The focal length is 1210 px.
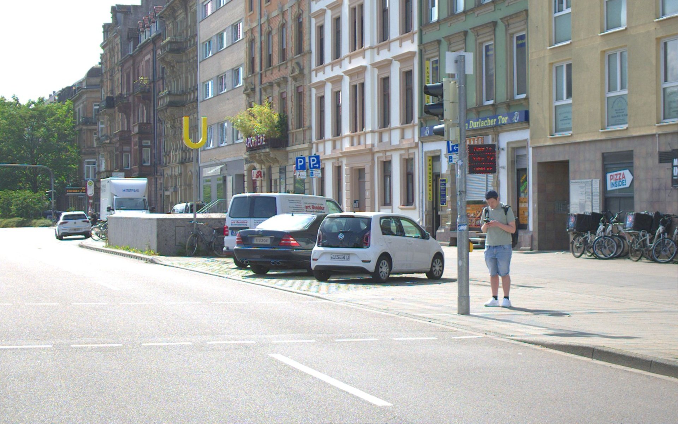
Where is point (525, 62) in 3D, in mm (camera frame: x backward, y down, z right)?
(-40480, -4816, 6330)

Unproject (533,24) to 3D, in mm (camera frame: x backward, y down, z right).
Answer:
(-39366, -5929, 6382)

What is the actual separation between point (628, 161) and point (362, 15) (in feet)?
76.5

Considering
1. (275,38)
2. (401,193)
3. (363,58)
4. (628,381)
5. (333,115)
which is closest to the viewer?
(628,381)

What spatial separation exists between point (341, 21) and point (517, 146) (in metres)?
20.1

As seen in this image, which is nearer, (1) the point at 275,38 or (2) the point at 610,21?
(2) the point at 610,21

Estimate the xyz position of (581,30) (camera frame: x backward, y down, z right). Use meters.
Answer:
(-36.16, -5.26, 7.32)

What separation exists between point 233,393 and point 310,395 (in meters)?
0.62

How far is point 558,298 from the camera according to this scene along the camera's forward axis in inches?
825

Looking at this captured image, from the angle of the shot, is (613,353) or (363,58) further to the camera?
(363,58)

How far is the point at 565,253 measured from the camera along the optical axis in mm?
35800

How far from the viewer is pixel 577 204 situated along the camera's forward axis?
120ft

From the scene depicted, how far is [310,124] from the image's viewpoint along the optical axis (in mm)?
63414

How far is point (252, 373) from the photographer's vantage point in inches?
425

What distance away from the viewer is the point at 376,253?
2537 centimetres

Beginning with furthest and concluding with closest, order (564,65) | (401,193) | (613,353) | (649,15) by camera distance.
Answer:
(401,193) > (564,65) > (649,15) > (613,353)

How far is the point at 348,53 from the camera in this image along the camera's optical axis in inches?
2285

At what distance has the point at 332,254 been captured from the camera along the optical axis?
85.0 feet

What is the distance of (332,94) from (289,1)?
371 inches

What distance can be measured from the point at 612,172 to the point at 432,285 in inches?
500

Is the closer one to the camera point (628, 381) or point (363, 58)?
point (628, 381)

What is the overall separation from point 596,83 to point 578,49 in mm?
1483

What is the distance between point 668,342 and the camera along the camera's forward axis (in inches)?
503
